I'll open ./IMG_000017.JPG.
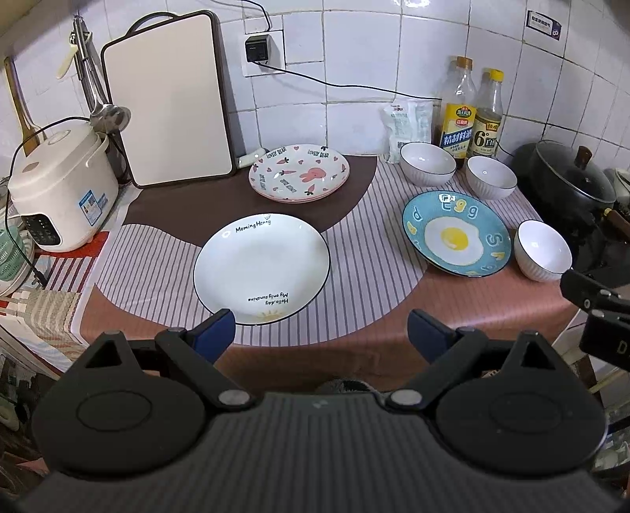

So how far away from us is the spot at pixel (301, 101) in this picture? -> 57.1 centimetres
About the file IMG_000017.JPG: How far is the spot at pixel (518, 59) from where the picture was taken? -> 45.5 centimetres
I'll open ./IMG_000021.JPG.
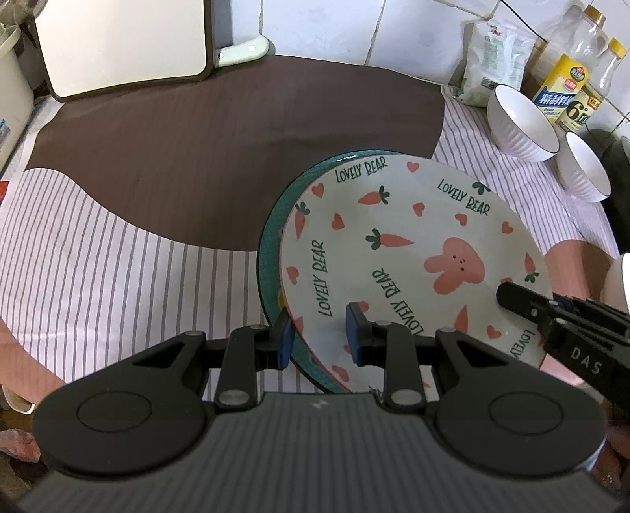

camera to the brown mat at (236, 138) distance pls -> 26.7 centimetres
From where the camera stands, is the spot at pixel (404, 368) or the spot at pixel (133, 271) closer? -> The spot at pixel (404, 368)
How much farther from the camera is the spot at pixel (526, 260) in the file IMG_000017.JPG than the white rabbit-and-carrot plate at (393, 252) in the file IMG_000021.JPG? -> 17.8 centimetres
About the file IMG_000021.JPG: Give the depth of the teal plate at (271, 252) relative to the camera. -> 17.6 centimetres
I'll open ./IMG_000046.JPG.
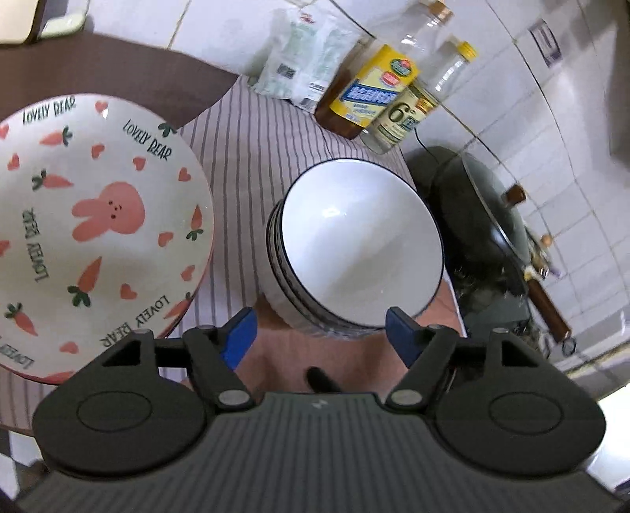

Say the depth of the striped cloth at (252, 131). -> 31.7 centimetres
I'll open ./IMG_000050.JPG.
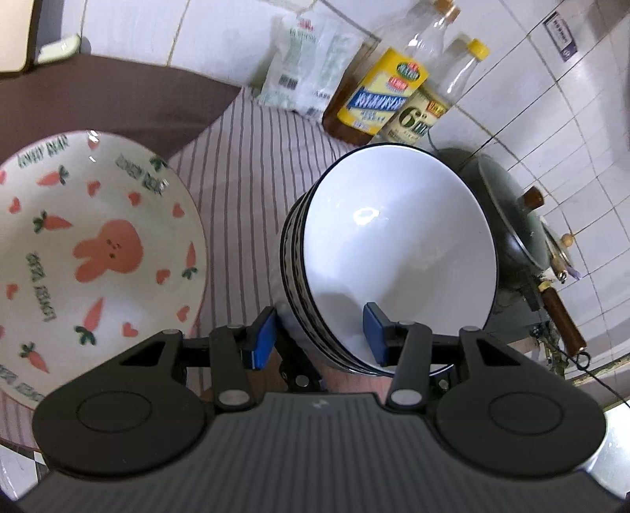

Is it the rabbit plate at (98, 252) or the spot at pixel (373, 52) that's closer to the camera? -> The rabbit plate at (98, 252)
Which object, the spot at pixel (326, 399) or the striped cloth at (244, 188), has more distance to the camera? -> The striped cloth at (244, 188)
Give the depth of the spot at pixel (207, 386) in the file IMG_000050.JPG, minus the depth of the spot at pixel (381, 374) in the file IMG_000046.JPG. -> -8.2 centimetres
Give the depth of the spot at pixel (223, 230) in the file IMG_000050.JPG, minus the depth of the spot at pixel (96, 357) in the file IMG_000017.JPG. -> 17.7 centimetres
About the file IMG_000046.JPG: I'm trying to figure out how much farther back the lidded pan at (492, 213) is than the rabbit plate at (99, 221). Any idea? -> 26.1 centimetres
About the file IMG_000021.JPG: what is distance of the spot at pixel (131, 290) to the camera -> 19.6 centimetres
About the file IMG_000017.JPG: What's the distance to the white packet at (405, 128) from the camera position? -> 58.1 centimetres
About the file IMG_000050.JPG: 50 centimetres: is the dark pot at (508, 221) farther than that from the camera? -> No
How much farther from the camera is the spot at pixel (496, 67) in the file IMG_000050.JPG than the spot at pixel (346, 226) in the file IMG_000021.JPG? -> 16.8 centimetres
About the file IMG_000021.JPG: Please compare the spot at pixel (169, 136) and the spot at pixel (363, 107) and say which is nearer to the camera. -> The spot at pixel (169, 136)
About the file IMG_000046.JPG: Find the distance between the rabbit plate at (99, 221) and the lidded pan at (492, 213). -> 50.5 centimetres
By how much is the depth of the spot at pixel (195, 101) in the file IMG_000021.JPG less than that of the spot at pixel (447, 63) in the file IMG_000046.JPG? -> 7.8 centimetres
